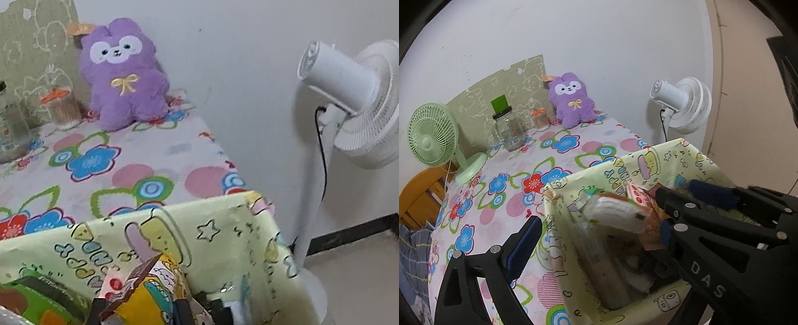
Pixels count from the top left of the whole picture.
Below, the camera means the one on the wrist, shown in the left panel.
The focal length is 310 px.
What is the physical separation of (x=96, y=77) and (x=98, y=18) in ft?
0.488

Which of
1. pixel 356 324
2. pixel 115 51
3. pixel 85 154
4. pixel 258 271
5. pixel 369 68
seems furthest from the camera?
pixel 356 324

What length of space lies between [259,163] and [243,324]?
653 mm

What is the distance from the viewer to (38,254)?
158mm

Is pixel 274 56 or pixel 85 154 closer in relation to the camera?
pixel 85 154

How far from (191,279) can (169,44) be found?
0.523 meters

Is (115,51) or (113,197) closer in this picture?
(113,197)

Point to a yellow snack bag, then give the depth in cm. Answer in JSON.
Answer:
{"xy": [151, 314], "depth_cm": 9.2}

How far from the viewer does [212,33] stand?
1.996ft

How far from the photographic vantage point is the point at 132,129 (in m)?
0.494

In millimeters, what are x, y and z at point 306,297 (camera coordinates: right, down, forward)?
(47, 53, 114)

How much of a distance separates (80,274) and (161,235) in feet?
0.189

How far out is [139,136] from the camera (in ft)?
1.532

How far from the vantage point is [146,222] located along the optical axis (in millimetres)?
164

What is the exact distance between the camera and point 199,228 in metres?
0.170

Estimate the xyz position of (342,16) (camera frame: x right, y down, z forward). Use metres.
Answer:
(0.365, -0.375, 0.644)

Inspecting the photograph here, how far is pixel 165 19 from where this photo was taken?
1.873 ft

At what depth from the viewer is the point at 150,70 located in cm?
50.3
